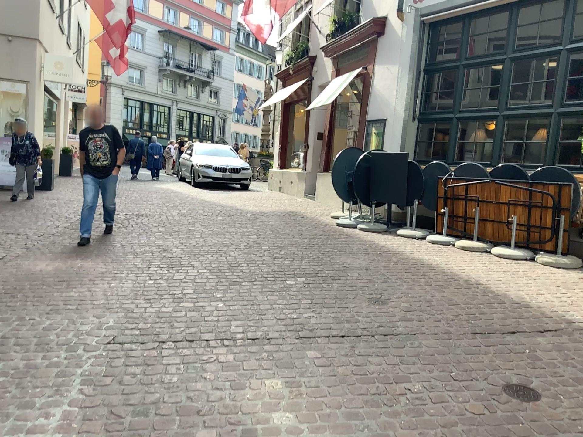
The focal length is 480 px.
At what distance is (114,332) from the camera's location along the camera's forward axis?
3.12m

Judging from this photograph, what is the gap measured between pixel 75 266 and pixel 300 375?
9.36 ft

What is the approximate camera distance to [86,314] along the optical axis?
3.41 metres

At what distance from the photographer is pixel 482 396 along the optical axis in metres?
2.47

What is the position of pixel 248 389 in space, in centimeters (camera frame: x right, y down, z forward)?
(-20, 88, 249)

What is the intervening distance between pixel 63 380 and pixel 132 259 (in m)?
2.44

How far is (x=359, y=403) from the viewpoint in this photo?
238 cm

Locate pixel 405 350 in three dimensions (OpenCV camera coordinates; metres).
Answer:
(0.73, 0.81, 2.99)

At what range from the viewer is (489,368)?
277 cm

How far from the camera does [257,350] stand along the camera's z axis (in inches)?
116

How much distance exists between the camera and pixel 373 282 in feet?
14.6

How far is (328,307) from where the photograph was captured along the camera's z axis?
374 cm

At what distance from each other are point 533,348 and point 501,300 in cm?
96

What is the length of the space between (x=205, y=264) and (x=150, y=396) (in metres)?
2.51

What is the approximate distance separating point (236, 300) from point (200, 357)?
1.02m

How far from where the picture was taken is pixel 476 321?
353cm

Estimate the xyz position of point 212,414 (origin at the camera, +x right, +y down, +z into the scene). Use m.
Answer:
(-0.35, 0.91, 2.26)
